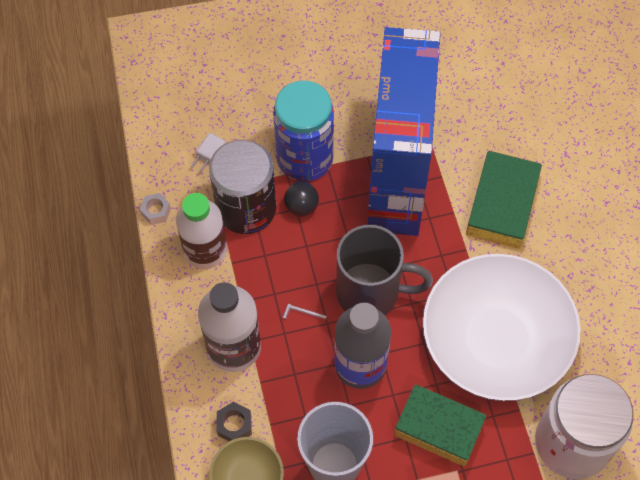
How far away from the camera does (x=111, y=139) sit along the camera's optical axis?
2.230 m

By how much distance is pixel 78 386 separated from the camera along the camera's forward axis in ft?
6.641

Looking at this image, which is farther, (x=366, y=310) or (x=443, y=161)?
(x=443, y=161)

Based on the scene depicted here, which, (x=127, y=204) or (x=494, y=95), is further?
(x=127, y=204)

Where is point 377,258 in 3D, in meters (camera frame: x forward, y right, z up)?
(1.418, 0.068, -0.022)

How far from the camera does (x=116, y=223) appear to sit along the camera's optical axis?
7.070 feet

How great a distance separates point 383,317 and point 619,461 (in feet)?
1.037

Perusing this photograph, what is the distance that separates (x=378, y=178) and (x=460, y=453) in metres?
0.316

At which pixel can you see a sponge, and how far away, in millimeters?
[504,199], 1442 millimeters

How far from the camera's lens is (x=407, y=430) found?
1.321 m

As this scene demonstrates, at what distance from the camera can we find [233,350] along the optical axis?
4.331 ft

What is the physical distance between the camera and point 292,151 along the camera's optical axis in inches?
55.98

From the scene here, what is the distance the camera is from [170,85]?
1553mm

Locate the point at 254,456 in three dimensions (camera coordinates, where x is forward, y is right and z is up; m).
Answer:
(1.336, -0.073, -0.241)

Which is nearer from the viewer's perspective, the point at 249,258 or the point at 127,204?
the point at 249,258

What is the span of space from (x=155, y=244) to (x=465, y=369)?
40.2 centimetres

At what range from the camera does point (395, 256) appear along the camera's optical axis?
137.2cm

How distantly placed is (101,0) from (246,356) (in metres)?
1.229
